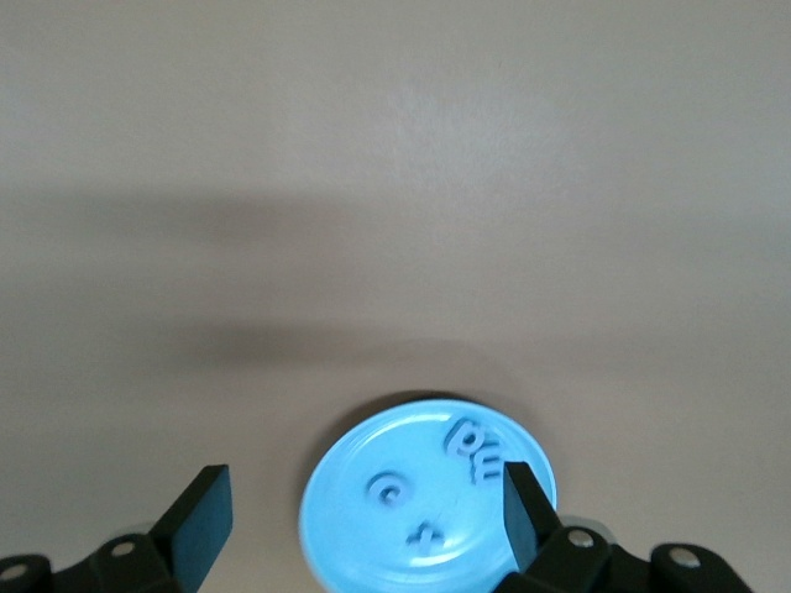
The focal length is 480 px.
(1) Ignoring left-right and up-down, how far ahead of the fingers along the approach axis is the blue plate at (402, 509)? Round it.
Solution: 0.21 metres along the approach axis.
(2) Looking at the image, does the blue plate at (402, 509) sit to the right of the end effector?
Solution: yes
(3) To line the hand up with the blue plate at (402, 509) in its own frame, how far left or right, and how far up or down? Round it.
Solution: Move 0.02 metres to the right and 0.14 metres down.
